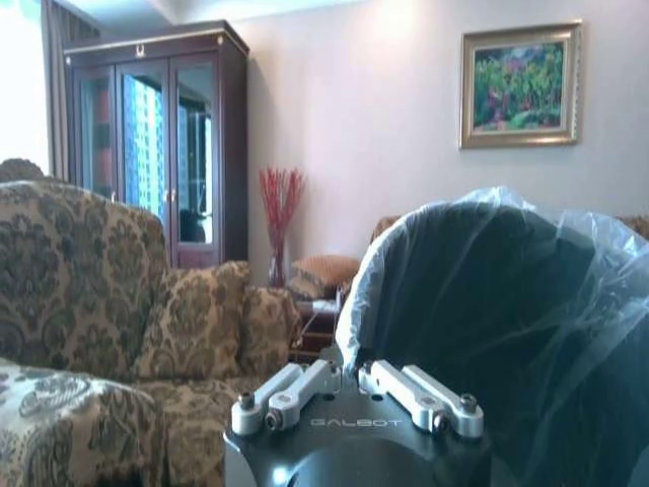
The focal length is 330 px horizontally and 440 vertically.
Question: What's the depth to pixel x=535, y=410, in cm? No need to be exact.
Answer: In this image, the depth of pixel x=535, y=410 is roughly 24 cm.

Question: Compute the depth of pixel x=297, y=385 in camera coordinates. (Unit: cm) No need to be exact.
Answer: In camera coordinates, pixel x=297, y=385 has a depth of 14 cm.

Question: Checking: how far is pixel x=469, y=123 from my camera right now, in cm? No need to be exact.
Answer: In this image, the depth of pixel x=469, y=123 is roughly 257 cm.

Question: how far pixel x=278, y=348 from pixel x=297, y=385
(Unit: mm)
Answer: In the real scene, pixel x=278, y=348 and pixel x=297, y=385 are separated by 1258 mm, point to point.

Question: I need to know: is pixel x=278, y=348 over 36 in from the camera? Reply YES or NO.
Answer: YES

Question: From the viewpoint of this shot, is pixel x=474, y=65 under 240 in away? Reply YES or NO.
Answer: YES

